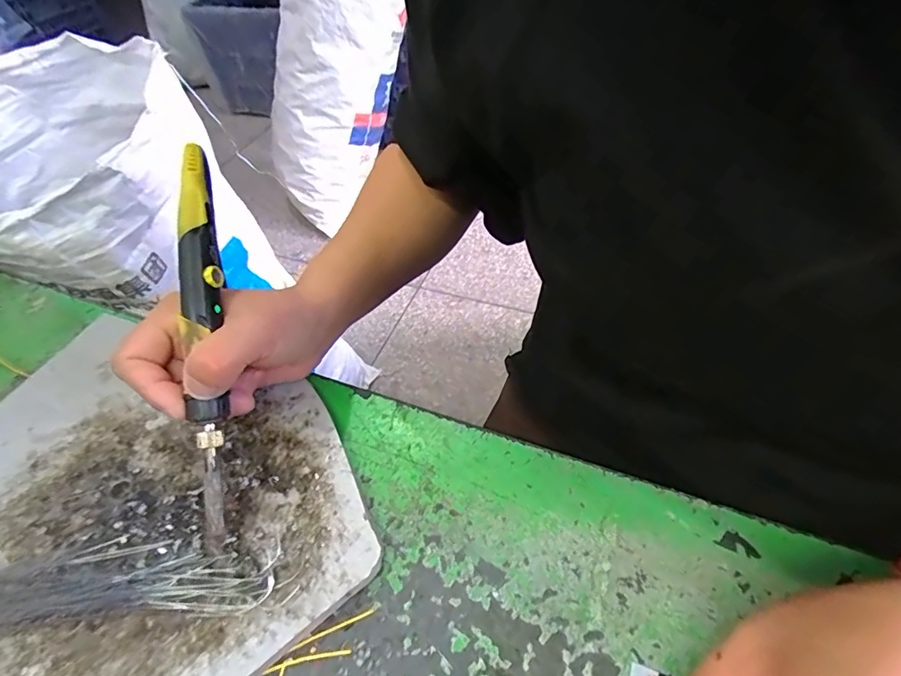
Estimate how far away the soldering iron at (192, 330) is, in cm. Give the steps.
Opposite edges: (195, 144), (212, 553)
Physical size parallel to the image plane ~ 20.8 cm
Apparent size = sqrt((212 - 195)**2 + (553 - 144)**2) = 409 px
Focal length ~ 470 px
Depth = focal length * physical size / apparent size = 470 * 20.8 / 409 = 23.9 cm
